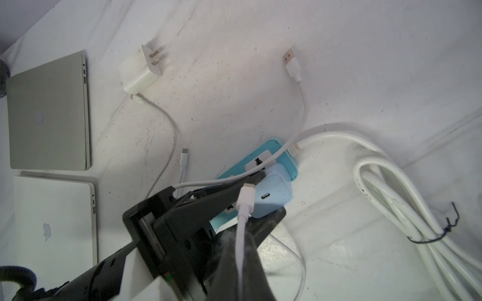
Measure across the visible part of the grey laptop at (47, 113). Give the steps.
Actual size ≈ 21.4 cm
Edge pixels: (45, 64), (50, 169)
Apparent size = √((50 - 45)² + (169 - 64)²) = 105 px
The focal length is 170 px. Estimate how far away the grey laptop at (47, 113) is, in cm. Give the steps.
Depth = focal length × actual size / apparent size = 170 × 21.4 / 105 = 34.6 cm
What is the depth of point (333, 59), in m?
0.189
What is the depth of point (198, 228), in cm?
12.3
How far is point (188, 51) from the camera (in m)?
0.254
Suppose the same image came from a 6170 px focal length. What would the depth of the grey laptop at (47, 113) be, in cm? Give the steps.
Depth = focal length × actual size / apparent size = 6170 × 21.4 / 105 = 1257.5 cm
